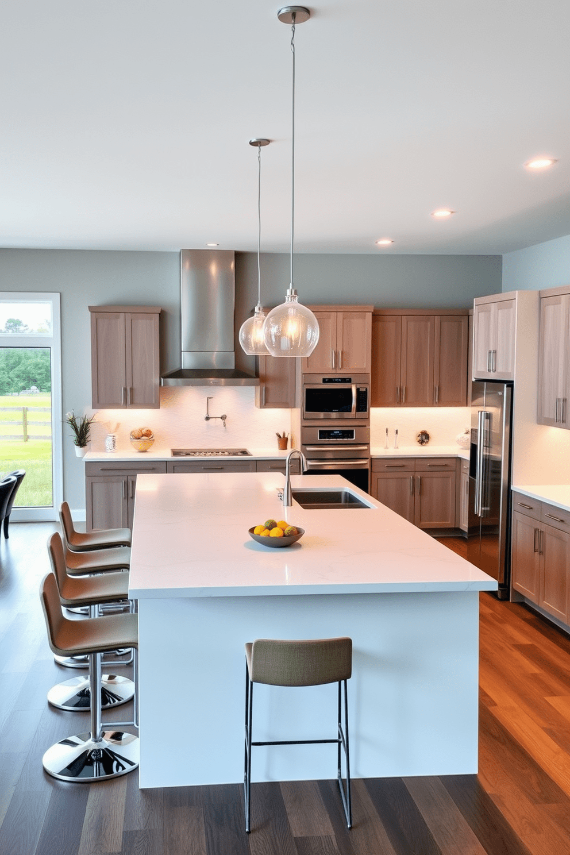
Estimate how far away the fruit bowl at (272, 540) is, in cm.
341.2
